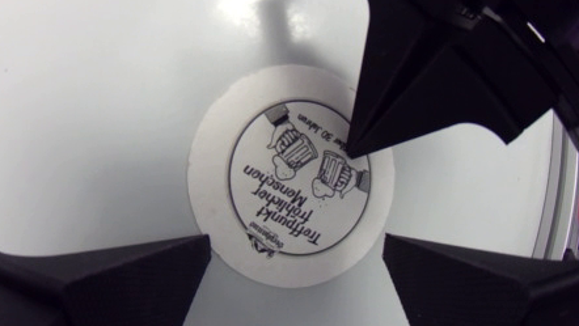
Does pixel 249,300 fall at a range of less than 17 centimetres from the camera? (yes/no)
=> yes
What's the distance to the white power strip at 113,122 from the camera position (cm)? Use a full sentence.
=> I don't see a white power strip.
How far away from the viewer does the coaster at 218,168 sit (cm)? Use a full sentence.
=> The distance between the lens and the coaster at 218,168 is 12 centimetres.
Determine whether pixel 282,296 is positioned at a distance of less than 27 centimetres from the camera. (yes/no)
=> yes
